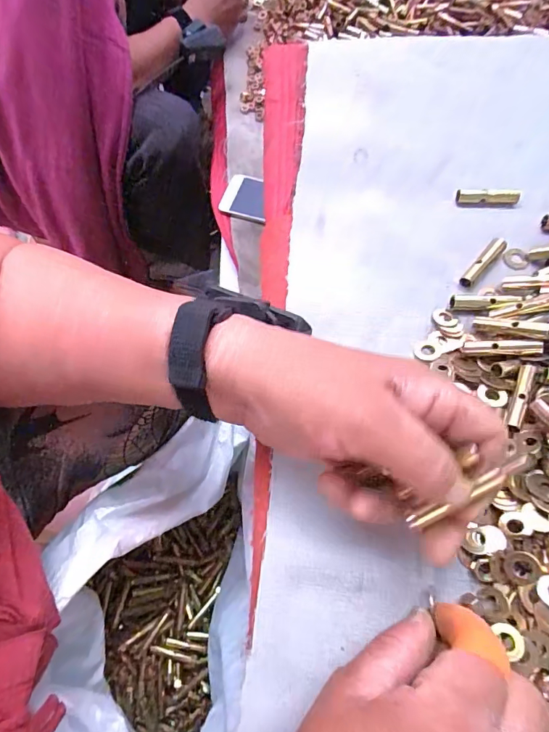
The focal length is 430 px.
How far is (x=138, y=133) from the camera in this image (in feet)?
2.18

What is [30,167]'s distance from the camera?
71.7cm

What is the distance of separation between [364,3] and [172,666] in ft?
3.27

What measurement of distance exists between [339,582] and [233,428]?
10.84 inches

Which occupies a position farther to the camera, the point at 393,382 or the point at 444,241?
the point at 444,241

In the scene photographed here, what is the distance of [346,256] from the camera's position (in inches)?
12.50

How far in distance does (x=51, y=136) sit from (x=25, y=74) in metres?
0.08

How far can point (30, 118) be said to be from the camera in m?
0.67

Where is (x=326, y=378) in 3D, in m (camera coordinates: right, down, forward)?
(0.022, 0.006, 0.185)

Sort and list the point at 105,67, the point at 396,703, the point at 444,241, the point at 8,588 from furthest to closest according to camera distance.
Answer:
the point at 105,67 > the point at 444,241 > the point at 8,588 > the point at 396,703

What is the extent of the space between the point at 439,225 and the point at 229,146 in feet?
1.44

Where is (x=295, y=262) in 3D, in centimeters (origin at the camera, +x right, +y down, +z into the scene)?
(1.4, -7.2, 31.3)

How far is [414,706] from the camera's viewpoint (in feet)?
0.53

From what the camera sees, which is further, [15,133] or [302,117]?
[15,133]

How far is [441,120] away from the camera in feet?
1.23

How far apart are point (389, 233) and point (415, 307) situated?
6.3cm

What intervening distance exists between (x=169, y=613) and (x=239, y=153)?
2.065 ft

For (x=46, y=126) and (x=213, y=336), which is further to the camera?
(x=46, y=126)

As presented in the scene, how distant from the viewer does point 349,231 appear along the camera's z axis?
1.075ft

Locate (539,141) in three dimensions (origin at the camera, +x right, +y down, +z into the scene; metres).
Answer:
(0.214, -0.181, 0.375)

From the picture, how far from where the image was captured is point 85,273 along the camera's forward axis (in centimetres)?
26.3

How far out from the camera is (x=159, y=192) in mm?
725

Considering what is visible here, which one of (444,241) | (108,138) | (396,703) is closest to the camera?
(396,703)
